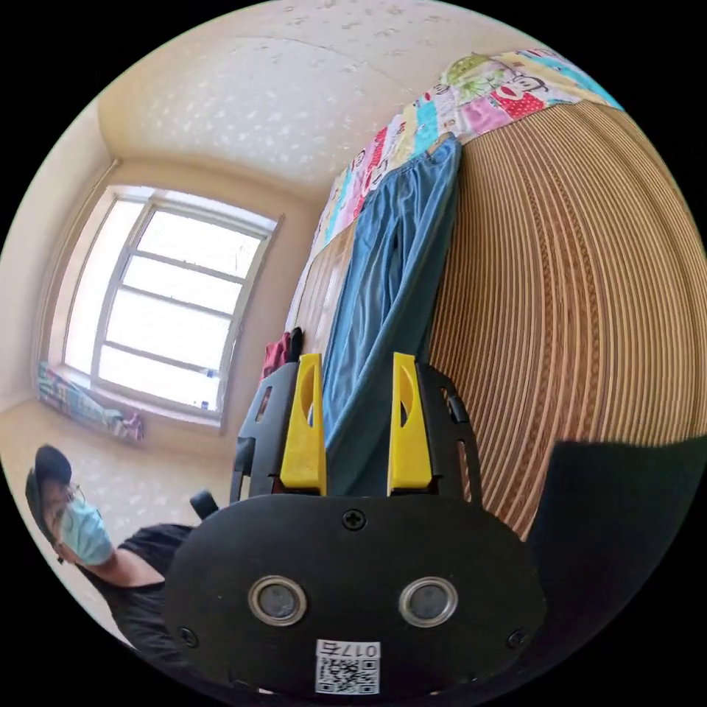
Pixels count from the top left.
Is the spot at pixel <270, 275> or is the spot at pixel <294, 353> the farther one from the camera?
The spot at pixel <270, 275>
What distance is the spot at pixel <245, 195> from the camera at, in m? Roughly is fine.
About 1.4 meters
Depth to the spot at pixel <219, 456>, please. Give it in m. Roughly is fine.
About 1.6 meters
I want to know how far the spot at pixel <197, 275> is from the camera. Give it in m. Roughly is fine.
About 1.5 meters
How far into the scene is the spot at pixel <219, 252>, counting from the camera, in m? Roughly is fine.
About 1.6 meters
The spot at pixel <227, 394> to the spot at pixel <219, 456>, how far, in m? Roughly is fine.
About 0.6 meters
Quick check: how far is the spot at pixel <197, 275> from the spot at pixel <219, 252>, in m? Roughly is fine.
About 0.3 meters
